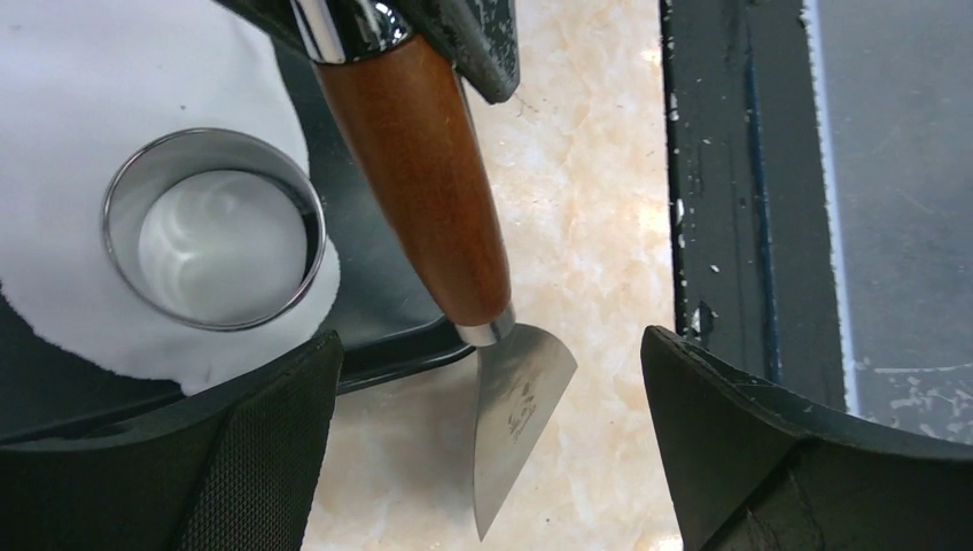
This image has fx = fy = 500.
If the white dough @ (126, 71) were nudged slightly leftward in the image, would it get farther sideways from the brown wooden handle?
Yes
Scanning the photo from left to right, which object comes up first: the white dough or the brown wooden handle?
The white dough
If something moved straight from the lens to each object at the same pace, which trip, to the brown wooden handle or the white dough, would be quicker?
The brown wooden handle
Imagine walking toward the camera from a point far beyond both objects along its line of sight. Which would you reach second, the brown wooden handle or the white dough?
The brown wooden handle
